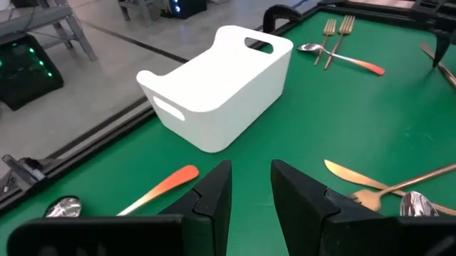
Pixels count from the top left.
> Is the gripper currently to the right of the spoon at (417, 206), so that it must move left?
No
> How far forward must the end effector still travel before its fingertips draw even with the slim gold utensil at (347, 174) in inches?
5.3 inches
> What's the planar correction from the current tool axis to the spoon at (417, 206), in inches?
6.3 inches right, 3.2 inches down
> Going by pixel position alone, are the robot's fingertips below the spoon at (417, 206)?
No
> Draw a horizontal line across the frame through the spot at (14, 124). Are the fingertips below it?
Yes
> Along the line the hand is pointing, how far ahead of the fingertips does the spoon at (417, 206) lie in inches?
3.0 inches
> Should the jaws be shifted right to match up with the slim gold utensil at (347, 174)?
Yes
